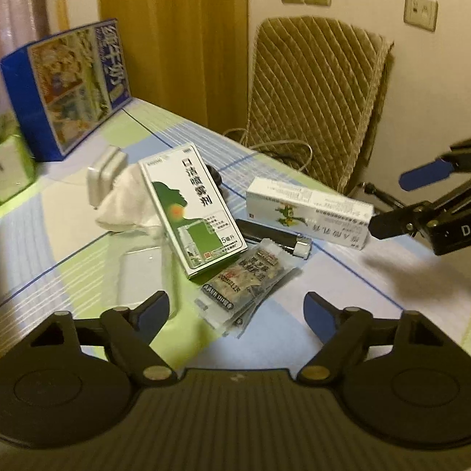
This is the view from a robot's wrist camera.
Which 3D move takes the box @ (199,223) to the candy wrapper @ (229,300), stated as camera left/right, up/down and forward/back distances? (in mm) No need to be exact. Use signs: + is right and down and forward. Return JSON.
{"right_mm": 26, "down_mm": 57, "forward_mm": -30}
I'm curious, is the box @ (199,223) narrower than 43 millimetres? Return JSON.
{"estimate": false}
